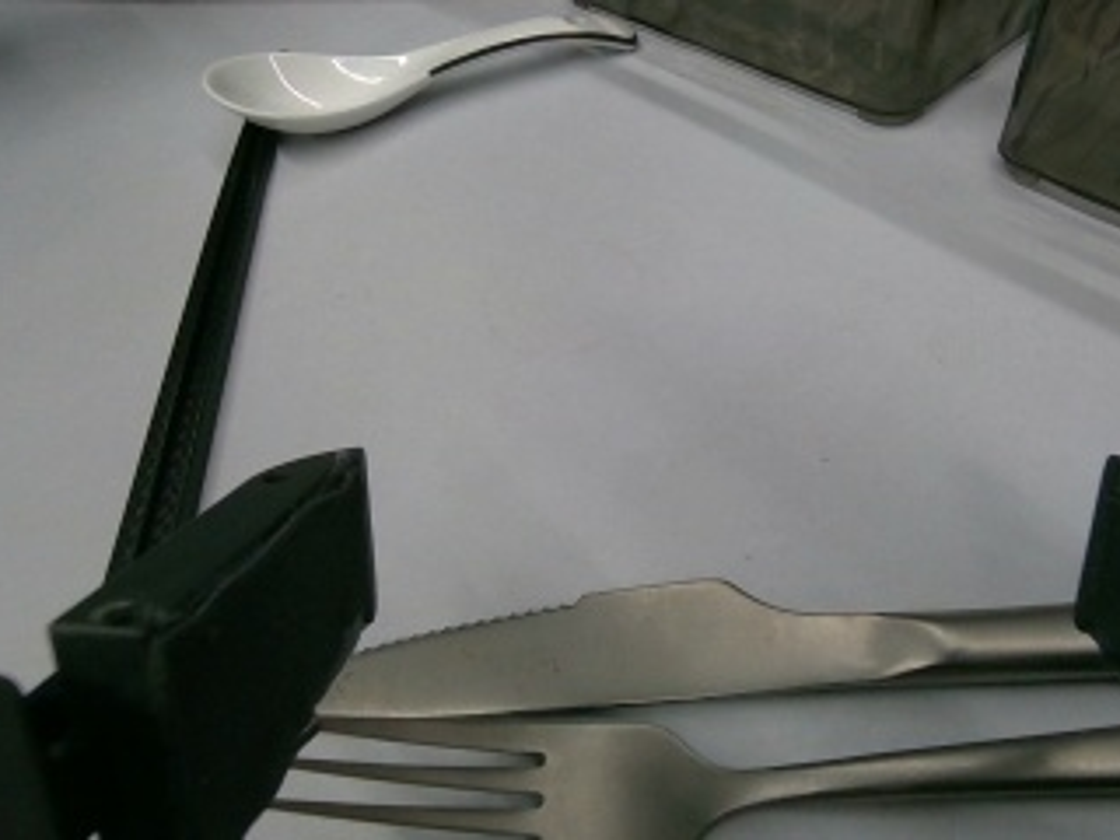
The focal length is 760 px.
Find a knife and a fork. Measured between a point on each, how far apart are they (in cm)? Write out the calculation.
Knife: pixel (666, 642), depth ~ 12.8 cm
Fork: pixel (614, 782), depth ~ 11.5 cm
Offset in the image plane ~ 1.9 cm
Depth offset = 12.8 - 11.5 = 1.3 cm
Straight-line distance = sqrt(offset in the image plane**2 + depth offset**2) = sqrt(1.9**2 + 1.3**2) = 2.3 cm
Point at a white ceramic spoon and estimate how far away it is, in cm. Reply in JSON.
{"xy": [299, 92], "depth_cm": 24.1}
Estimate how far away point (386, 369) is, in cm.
17.7
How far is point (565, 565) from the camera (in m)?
0.140
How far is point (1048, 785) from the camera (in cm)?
10.6
